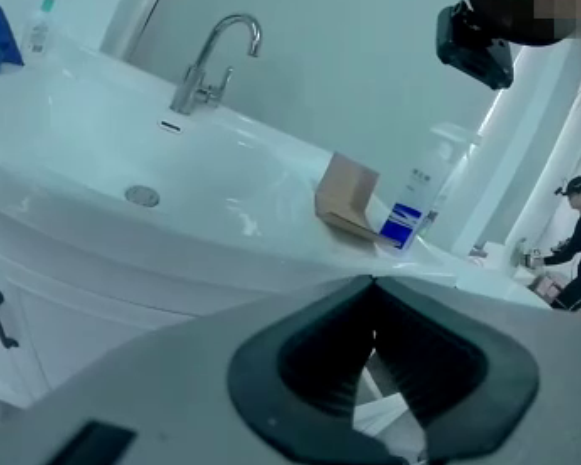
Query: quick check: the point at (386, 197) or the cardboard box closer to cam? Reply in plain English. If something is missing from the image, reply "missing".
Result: The cardboard box is nearer.
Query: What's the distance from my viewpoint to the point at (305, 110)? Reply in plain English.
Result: It's roughly 0.833m from the lens.
